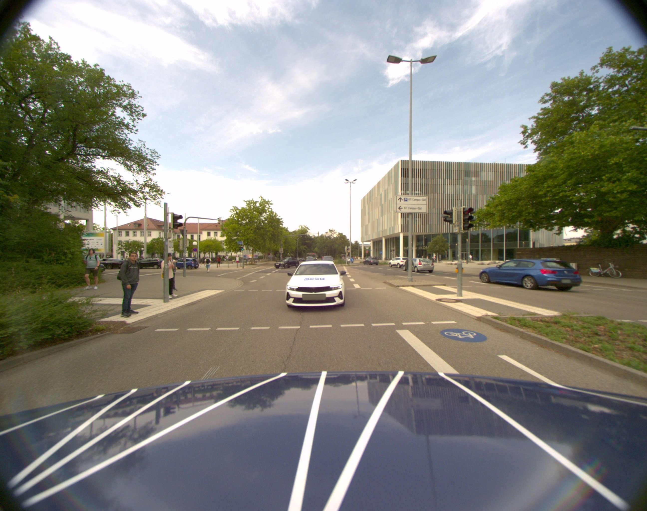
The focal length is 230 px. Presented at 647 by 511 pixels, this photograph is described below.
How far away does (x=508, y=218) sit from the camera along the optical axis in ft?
58.2

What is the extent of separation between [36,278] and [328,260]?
28.9 m

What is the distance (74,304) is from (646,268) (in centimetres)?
2763

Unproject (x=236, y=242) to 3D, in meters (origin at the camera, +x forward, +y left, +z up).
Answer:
(38.10, 14.75, 2.55)

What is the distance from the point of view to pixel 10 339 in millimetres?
3341

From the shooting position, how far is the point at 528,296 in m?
8.97

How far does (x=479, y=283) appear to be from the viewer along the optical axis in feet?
44.8

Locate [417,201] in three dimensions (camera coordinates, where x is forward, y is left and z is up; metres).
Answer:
(12.25, -4.98, 3.05)

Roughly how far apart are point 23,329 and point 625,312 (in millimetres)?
13586

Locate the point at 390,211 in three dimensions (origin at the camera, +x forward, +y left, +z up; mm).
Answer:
(69598, -19998, 14171)

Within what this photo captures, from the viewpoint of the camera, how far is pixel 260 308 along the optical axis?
7697 millimetres

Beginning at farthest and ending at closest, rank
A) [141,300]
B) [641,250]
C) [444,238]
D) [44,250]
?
[444,238]
[641,250]
[44,250]
[141,300]

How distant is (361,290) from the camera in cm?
1112

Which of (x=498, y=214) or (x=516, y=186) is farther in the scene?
(x=516, y=186)

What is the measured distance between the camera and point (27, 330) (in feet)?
12.0

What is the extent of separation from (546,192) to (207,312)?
21191 millimetres

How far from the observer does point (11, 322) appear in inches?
140

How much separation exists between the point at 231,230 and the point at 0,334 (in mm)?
34548

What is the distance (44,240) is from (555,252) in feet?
112

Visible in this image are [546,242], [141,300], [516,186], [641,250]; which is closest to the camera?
[141,300]

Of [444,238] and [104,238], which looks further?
[444,238]

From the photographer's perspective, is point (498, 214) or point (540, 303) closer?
point (540, 303)

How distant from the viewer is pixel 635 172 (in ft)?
44.2
